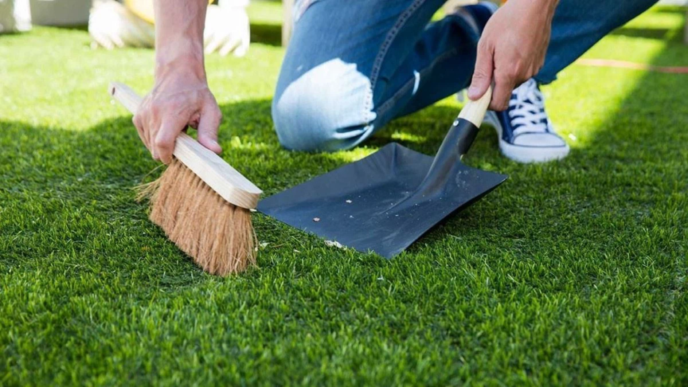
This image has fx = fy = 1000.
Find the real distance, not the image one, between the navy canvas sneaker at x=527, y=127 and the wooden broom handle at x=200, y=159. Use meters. 0.66
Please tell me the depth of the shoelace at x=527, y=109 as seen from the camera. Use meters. 1.70
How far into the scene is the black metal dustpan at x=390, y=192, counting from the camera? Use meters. 1.37
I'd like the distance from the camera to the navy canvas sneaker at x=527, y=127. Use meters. 1.67
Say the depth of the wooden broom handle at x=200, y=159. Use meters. 1.22
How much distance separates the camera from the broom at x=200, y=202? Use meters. 1.25
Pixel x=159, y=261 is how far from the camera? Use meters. 1.22
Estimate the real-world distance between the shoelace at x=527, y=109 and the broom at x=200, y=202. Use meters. 0.69
